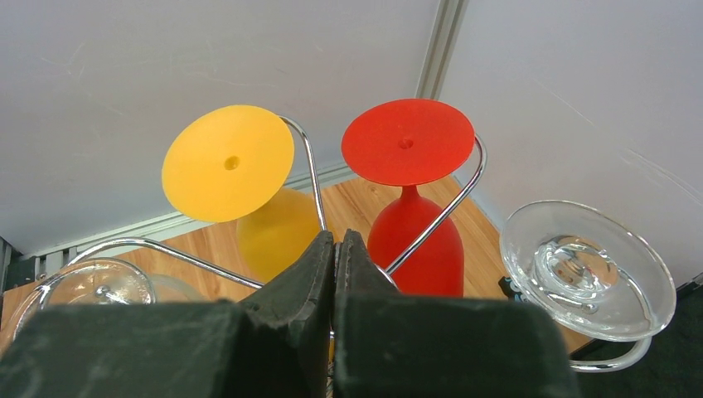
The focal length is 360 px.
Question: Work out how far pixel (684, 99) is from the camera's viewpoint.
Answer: Close to 33.6 centimetres.

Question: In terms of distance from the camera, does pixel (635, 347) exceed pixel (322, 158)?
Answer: no

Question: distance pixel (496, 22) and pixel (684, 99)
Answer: Around 25.1 centimetres.

